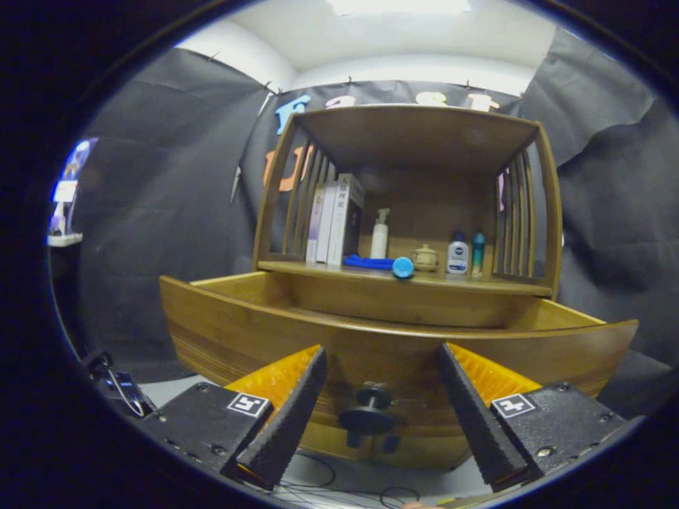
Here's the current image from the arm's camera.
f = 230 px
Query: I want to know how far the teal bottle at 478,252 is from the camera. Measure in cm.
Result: The teal bottle at 478,252 has a depth from the camera of 57.8 cm.
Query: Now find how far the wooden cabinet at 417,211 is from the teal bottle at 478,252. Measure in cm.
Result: Taking depth into account, the teal bottle at 478,252 and the wooden cabinet at 417,211 are 23.3 cm apart.
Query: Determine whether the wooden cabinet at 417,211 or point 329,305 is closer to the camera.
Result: Comparing the wooden cabinet at 417,211 and point 329,305, the smaller distance from the camera belongs to point 329,305.
